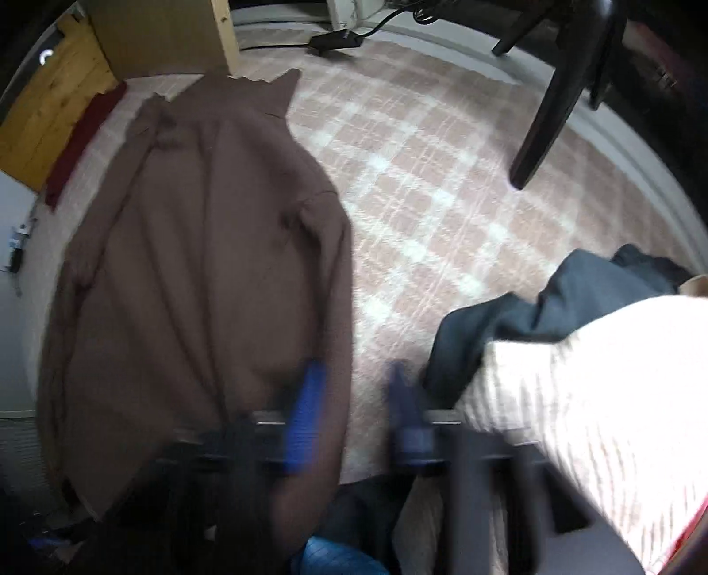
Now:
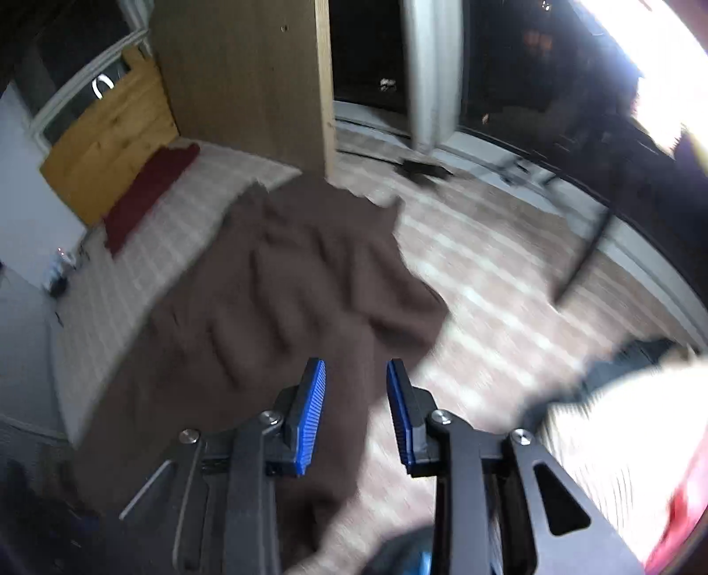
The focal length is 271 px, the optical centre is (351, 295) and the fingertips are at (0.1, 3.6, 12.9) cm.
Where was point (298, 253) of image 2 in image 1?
[180, 151]
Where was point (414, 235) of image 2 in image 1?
[313, 108]
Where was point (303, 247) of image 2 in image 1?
[185, 143]
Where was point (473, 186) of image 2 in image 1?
[399, 54]
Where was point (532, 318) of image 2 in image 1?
[479, 197]
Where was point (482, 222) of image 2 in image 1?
[408, 87]
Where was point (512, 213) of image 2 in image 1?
[449, 78]
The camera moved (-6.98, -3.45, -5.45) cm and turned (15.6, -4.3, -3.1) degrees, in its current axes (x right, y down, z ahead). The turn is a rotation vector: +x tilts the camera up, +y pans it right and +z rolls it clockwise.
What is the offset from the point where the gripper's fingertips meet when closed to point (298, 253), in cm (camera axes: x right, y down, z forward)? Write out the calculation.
Match in image 1: (180, 151)
Lens distortion: too large to triangulate
Estimated depth ≈ 26.0 cm
Right of the camera = (x - centre x) * depth / focal length = (298 - 351) * 26.0 / 271 = -5.1 cm
Down from the camera = (y - centre y) * depth / focal length = (253 - 295) * 26.0 / 271 = -4.0 cm
From the fingertips = (right, down, depth) - fingertips = (-5.1, -4.0, 26.0) - (0.1, 3.6, 12.9) = (-5.2, -7.6, 13.1) cm
Would closing now pinch that exact spot? no
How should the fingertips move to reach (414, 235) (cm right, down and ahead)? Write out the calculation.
Match in image 1: (313, 108)
Lens distortion: too large to triangulate
Estimated depth ≈ 24.8 cm
Right of the camera ≈ 6.0 cm
Down from the camera ≈ -5.6 cm
From the fingertips = (right, down, depth) - fingertips = (6.0, -5.6, 24.8) - (0.1, 3.6, 12.9) = (5.9, -9.2, 11.9) cm
Would closing now pinch that exact spot? no
